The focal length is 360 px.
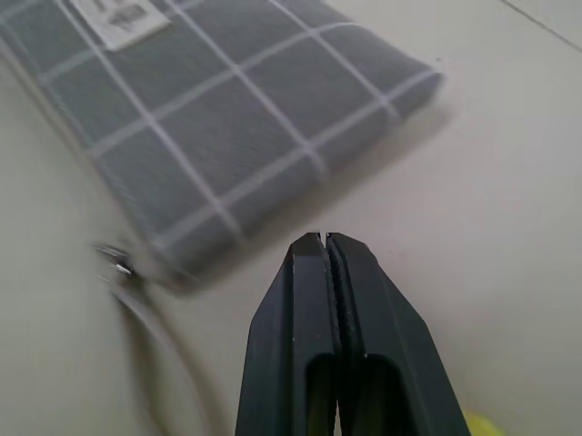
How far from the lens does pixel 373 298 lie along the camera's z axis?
0.219 ft

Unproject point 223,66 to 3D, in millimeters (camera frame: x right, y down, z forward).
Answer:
(-23, -57, 134)

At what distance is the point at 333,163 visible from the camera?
12.1 centimetres

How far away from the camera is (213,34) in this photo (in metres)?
0.140

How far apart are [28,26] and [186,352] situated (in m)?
0.145

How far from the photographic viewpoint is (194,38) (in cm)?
14.0

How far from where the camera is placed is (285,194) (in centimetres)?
11.5

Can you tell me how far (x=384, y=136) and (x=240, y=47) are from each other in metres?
0.065

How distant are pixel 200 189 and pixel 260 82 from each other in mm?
49

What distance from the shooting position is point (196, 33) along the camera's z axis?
14.1 centimetres

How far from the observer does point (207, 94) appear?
0.128m

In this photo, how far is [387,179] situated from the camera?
130 mm

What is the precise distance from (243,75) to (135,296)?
8.5 centimetres

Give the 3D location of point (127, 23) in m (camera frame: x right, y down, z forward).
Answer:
(-0.064, -0.079, 0.144)

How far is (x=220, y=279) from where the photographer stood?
0.114m

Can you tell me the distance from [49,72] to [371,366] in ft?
0.501

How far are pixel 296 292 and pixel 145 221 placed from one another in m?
0.058

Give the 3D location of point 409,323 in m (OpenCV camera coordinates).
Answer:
(0.022, 0.019, 0.064)
